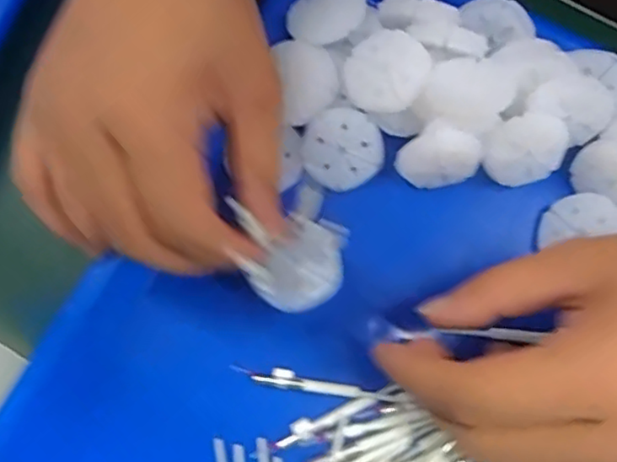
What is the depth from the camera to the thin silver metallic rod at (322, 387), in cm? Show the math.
Edges: (231, 366), (411, 401)
Actual size across the view ≈ 8.4 cm
Size in the image = √((411 − 231)² + (401 − 366)²) = 183 px
Focal length ≈ 630 px
Distance = focal length × actual size ÷ size in the image = 630 × 8.4 ÷ 183 = 28.9 cm
